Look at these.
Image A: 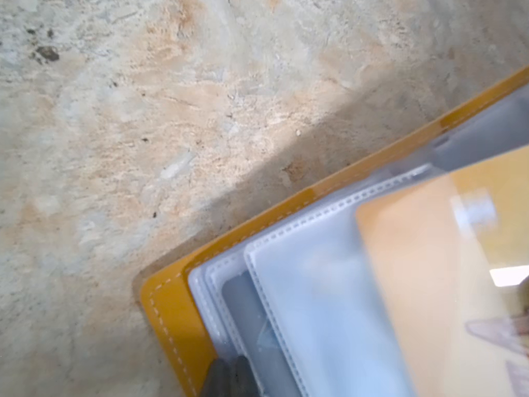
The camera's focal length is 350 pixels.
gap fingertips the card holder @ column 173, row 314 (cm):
2
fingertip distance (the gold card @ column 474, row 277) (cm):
7
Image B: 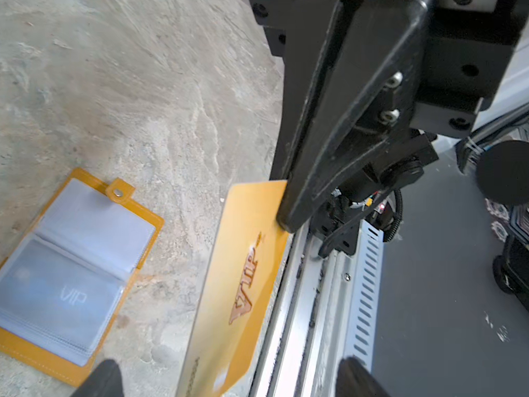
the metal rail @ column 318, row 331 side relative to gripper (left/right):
right
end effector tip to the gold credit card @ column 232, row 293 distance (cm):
3
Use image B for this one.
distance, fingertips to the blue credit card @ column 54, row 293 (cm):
25
